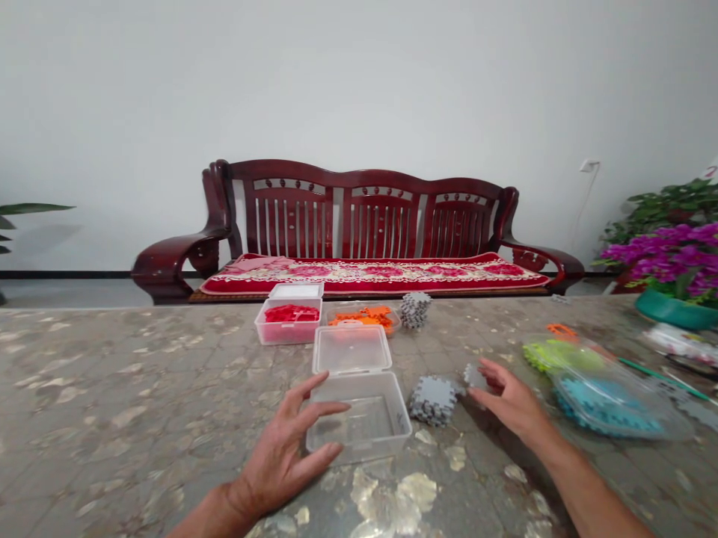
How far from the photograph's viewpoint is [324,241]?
137.6 centimetres

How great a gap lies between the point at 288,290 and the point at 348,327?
236 millimetres

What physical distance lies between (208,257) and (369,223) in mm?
819

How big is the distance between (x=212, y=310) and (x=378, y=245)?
0.98m

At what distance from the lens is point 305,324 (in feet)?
1.56

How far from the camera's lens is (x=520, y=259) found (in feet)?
4.29

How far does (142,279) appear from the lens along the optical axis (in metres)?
0.85

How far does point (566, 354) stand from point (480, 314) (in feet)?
0.73

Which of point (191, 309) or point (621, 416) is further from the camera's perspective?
point (191, 309)

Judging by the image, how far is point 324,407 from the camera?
29.0 centimetres

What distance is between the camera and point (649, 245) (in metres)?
0.57

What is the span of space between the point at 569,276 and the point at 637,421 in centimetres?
96.7

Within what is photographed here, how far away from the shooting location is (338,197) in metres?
1.31

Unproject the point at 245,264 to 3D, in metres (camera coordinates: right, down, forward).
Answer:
(-0.541, -0.030, 1.210)

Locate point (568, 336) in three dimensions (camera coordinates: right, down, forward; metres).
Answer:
(0.525, 0.225, 0.540)

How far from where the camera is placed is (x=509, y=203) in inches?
52.83

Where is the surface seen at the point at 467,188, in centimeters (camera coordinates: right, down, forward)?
(66.4, -64.9, 136.2)

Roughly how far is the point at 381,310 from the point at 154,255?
83.3 centimetres

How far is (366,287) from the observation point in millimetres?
988

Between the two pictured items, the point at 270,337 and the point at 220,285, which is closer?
the point at 270,337

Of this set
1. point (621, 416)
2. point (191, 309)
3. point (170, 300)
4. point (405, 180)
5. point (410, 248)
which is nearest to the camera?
point (621, 416)

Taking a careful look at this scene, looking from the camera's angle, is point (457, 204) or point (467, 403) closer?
point (467, 403)

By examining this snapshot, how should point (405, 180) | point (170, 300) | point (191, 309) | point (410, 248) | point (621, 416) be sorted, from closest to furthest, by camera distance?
point (621, 416) < point (191, 309) < point (170, 300) < point (405, 180) < point (410, 248)
